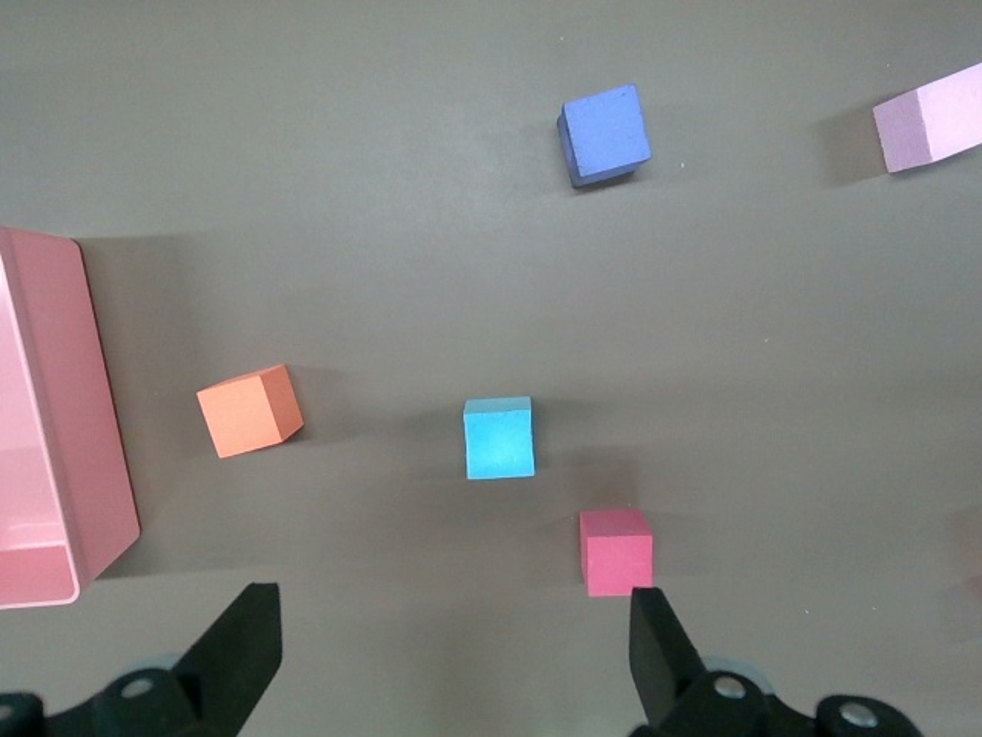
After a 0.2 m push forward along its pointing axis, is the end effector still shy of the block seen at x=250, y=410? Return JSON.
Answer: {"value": true}
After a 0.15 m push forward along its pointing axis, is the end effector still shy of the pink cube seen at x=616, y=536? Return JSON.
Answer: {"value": true}
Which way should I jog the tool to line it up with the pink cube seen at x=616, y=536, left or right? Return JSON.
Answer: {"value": "right"}
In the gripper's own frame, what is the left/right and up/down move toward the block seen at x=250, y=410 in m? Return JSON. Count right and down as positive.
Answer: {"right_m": -0.203, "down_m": -0.001}
